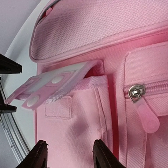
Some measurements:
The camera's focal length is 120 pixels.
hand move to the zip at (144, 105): right: 5 cm; up: 4 cm; forward: 0 cm
